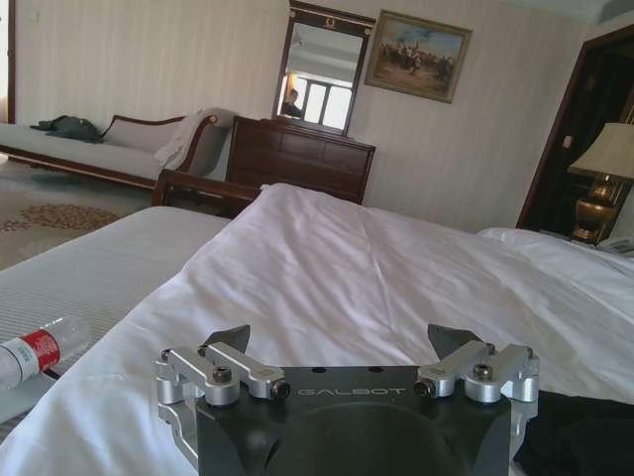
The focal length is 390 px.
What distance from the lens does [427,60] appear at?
11.192 feet

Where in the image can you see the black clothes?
[575,436]

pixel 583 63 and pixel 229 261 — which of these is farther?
pixel 583 63

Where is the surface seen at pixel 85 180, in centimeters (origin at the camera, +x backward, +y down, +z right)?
(-350.7, -56.2, -210.8)

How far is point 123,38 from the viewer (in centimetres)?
341.3

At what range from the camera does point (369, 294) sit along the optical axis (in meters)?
0.745

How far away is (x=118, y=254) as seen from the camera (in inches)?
42.95

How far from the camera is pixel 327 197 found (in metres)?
1.649

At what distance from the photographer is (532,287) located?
1.024m

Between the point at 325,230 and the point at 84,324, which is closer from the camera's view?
the point at 84,324

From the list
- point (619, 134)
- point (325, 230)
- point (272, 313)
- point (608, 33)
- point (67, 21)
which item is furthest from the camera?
point (67, 21)

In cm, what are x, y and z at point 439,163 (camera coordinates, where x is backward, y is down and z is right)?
(-364.5, -74.7, 112.6)

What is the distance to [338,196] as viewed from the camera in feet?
10.760

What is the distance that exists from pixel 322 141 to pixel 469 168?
1.466 metres

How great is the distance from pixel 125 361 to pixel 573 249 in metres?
1.504

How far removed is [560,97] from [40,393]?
4.180 m

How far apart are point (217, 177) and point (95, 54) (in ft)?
5.067

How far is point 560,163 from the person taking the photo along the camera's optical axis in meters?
3.451
